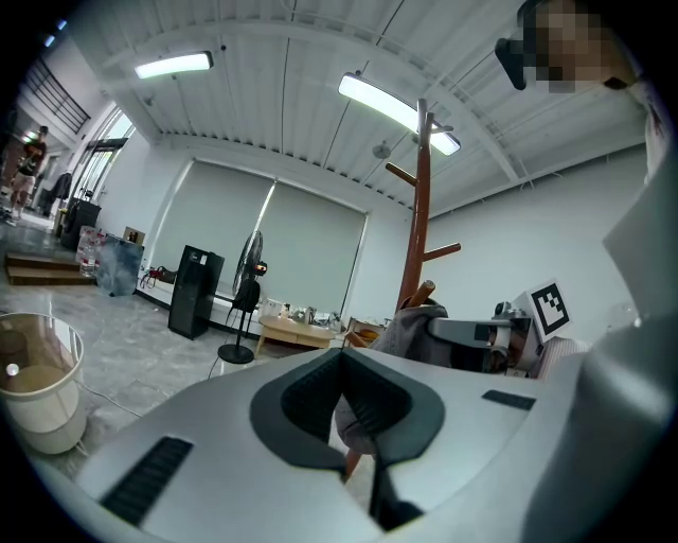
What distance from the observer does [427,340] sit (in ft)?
0.593

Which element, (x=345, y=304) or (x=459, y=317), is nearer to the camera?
(x=459, y=317)

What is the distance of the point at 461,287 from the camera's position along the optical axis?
6.136ft

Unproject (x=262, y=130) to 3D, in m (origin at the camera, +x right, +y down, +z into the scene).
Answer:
(-1.132, -2.053, 1.754)

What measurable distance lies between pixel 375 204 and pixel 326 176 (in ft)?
3.258

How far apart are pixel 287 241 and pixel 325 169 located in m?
1.402

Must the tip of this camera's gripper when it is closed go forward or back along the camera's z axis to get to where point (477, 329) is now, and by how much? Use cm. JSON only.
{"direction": "forward", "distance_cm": 2.8}

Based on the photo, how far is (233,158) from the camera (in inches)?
81.80

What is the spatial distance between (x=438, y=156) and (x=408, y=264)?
219.7cm

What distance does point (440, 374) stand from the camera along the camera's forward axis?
0.073 m

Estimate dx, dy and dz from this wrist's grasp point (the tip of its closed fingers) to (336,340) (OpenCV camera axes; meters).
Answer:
(-0.059, 1.024, 2.235)

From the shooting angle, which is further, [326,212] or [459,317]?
[326,212]

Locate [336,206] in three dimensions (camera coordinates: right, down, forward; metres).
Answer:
(-0.060, -1.184, 2.789)

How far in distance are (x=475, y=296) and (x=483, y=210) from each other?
1.231 metres

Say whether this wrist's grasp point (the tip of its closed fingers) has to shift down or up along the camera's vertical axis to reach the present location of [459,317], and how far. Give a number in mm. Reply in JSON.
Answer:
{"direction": "down", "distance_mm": 557}

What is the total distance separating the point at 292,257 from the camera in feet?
8.349

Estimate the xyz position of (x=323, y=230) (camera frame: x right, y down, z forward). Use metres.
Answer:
(-0.277, -0.702, 2.707)

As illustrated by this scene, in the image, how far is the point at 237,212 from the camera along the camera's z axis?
7.516 ft

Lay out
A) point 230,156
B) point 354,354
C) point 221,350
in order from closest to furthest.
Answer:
point 354,354, point 221,350, point 230,156

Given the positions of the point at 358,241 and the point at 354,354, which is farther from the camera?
the point at 358,241

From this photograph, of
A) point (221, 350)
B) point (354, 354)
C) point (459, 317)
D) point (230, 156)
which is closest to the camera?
point (354, 354)

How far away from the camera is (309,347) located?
91.60 inches

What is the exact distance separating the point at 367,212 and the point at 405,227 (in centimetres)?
81.5

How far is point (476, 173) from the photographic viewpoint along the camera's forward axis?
4.986ft

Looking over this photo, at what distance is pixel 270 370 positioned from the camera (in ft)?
0.261

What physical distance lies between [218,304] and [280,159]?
245.1 cm

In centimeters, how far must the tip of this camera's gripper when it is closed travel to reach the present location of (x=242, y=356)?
196.8
